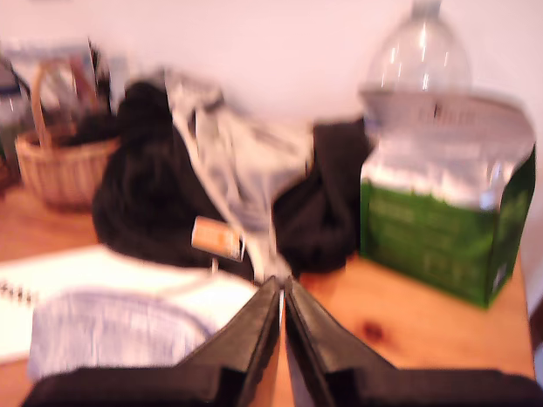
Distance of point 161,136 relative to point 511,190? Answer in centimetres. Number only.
53.1
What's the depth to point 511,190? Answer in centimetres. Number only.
41.0
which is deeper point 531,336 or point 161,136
point 161,136
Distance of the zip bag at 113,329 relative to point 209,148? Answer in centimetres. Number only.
34.8
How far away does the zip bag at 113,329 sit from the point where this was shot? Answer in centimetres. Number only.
34.3
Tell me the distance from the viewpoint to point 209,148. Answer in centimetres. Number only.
62.8
